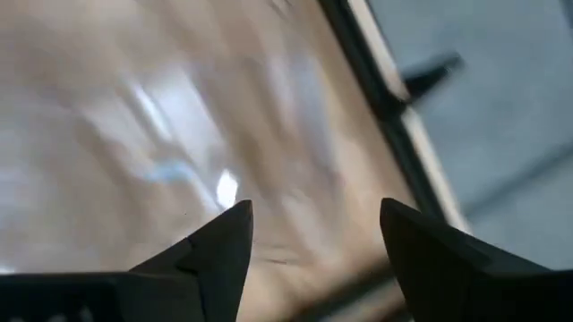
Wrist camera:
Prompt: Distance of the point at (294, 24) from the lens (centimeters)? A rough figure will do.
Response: I'd say 28 centimeters.

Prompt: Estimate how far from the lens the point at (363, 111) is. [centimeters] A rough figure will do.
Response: The camera is 30 centimeters from the point at (363, 111).

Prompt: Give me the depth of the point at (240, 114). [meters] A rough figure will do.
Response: It's 0.28 meters away.

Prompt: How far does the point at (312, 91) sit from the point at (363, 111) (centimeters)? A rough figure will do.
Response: Best guess: 6 centimeters.

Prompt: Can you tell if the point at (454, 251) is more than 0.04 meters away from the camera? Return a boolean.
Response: true

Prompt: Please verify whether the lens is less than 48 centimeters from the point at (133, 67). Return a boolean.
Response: true

